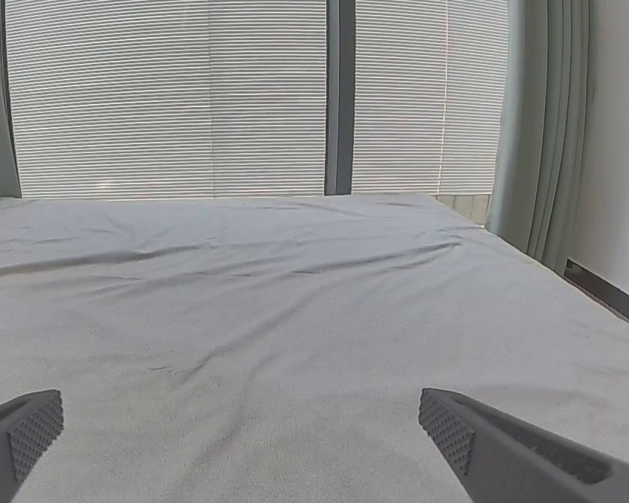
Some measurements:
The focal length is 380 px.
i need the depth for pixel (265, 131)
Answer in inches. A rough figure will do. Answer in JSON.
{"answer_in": 60}
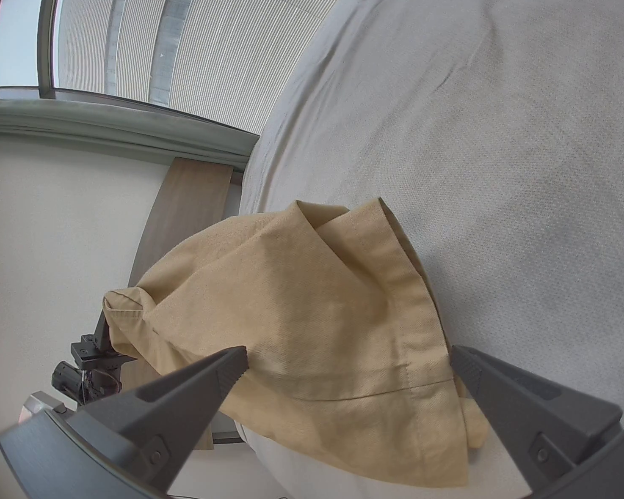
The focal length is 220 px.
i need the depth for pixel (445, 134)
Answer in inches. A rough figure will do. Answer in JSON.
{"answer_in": 5}
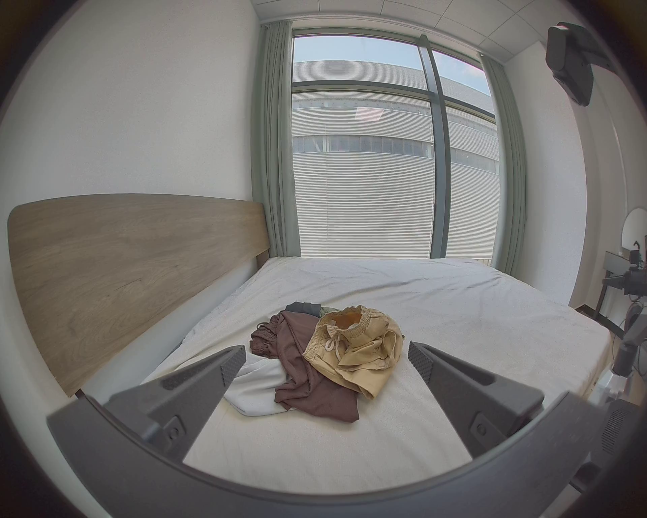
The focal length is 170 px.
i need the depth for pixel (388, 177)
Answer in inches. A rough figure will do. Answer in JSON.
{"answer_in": 57}
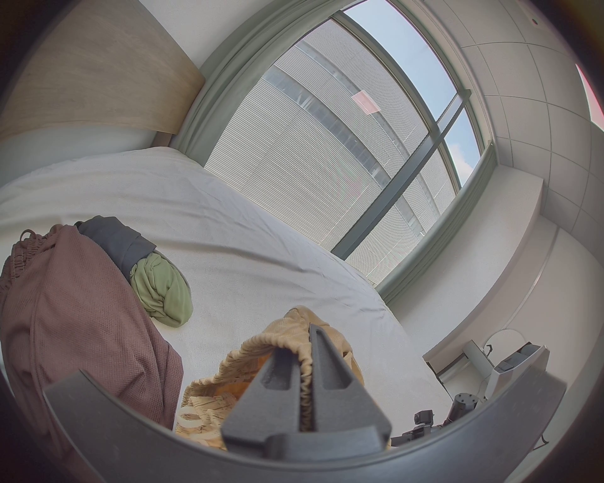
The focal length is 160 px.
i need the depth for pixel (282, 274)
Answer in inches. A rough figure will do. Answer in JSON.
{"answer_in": 22}
